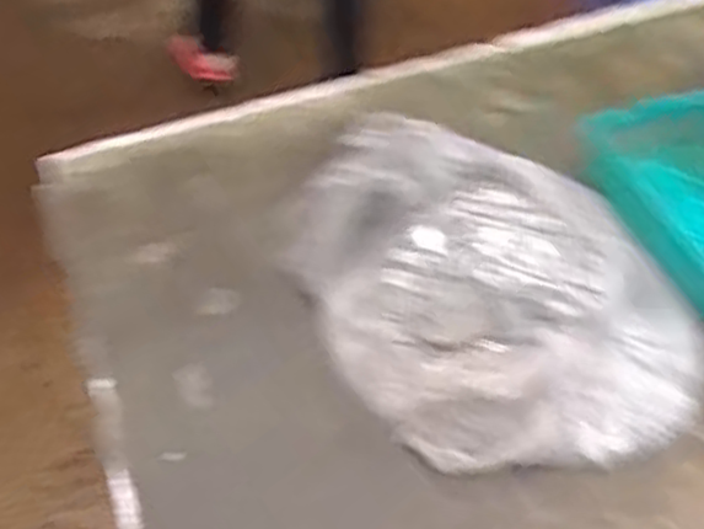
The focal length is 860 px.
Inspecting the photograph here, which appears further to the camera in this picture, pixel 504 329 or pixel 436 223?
pixel 436 223

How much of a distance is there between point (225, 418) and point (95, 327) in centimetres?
31.2

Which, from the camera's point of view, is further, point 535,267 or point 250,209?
point 250,209

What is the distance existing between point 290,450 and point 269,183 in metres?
0.512

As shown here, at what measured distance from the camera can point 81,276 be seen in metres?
1.772

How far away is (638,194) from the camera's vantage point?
6.242 feet

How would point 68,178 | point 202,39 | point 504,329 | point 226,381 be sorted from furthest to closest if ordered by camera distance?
point 202,39
point 68,178
point 226,381
point 504,329

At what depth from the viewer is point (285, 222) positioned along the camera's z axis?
1653mm

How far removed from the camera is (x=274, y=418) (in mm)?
1573

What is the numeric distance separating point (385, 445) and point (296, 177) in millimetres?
534

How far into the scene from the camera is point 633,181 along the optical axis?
1897 mm

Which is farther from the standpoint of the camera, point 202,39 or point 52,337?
point 202,39

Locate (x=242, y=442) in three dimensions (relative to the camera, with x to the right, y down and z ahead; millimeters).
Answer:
(-198, 321, 1561)

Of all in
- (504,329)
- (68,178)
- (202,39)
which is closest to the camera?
(504,329)

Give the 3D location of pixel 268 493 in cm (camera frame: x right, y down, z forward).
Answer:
(-14.7, 40.4, 152.4)

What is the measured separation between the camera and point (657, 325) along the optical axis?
1512 millimetres

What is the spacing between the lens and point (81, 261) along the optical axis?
1.793 meters

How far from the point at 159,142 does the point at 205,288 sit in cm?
45.3

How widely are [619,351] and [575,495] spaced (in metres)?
0.257

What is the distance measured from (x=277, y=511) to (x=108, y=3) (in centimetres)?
190.1

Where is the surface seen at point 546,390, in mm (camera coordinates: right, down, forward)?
(300, 195, 1335)

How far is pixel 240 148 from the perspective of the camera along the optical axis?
1.927 meters

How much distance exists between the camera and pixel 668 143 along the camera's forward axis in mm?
1874
